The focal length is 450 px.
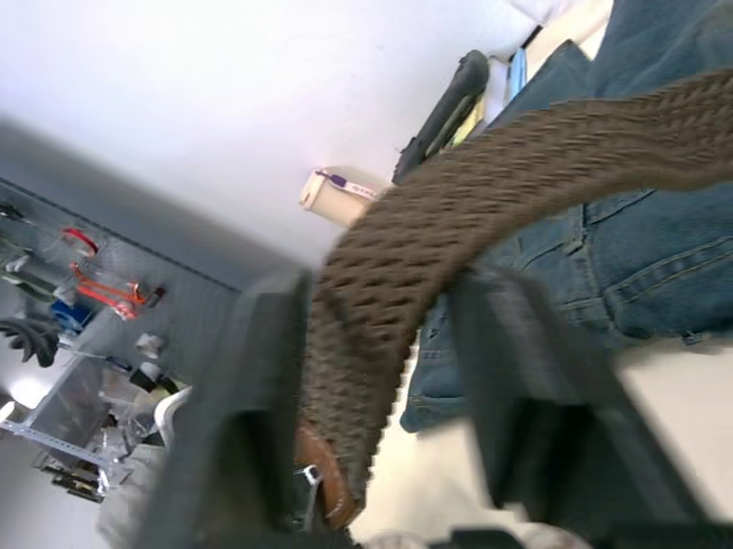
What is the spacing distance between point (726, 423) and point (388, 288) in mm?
167

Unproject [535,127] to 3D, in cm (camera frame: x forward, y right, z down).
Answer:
(11.4, 4.4, -3.7)

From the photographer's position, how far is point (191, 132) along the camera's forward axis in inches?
33.95

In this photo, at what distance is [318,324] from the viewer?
0.101 m

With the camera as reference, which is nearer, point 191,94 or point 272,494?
point 272,494

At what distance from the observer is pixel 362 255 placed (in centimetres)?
9.6

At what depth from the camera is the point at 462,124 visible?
604 mm

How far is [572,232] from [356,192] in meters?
0.578

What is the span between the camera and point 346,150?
815mm

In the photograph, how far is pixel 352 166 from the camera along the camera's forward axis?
2.744 feet

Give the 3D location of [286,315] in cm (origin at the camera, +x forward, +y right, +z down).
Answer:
(7.4, -1.3, 0.7)

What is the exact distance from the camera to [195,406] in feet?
0.209

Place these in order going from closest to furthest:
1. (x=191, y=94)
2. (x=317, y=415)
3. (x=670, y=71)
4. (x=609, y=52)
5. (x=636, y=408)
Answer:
(x=636, y=408) < (x=317, y=415) < (x=670, y=71) < (x=609, y=52) < (x=191, y=94)

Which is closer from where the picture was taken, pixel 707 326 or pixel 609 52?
pixel 707 326

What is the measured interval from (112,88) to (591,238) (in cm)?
89.5

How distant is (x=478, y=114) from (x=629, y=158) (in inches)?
19.47

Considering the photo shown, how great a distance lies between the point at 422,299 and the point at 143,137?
97.2cm

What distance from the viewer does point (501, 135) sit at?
0.113 m

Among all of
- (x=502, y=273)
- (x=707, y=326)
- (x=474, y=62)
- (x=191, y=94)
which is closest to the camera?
(x=502, y=273)

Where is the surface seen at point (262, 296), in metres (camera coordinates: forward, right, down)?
(0.078, -0.018, 0.004)

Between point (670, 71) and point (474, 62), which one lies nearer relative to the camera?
point (670, 71)

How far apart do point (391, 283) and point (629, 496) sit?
5.5cm

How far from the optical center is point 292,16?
0.658m
